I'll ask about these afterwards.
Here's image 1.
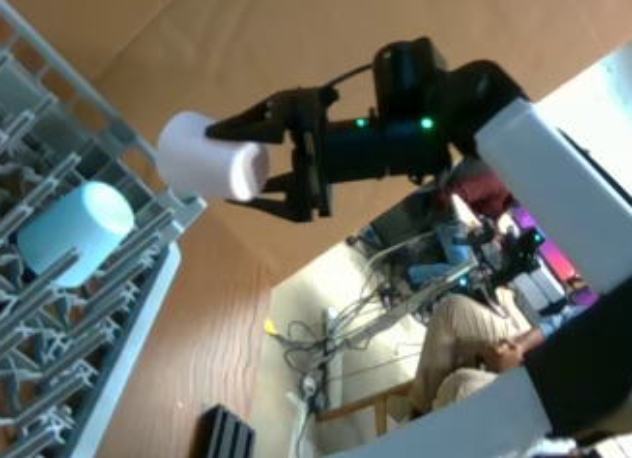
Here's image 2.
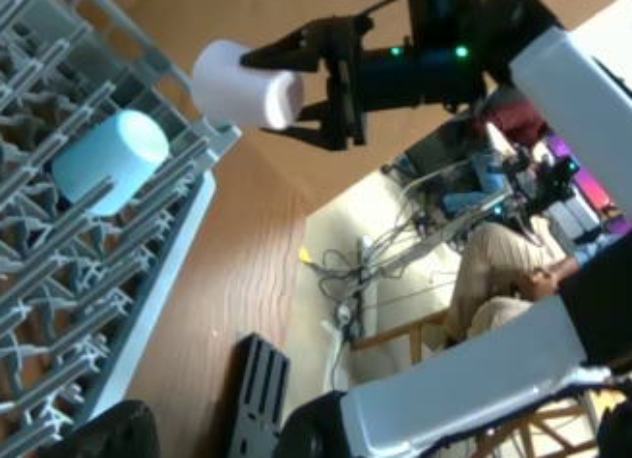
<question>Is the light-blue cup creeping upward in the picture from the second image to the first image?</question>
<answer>No.</answer>
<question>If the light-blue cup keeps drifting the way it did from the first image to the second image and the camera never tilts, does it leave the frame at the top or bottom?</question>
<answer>Top.</answer>
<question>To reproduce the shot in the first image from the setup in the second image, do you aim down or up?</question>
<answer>Up.</answer>
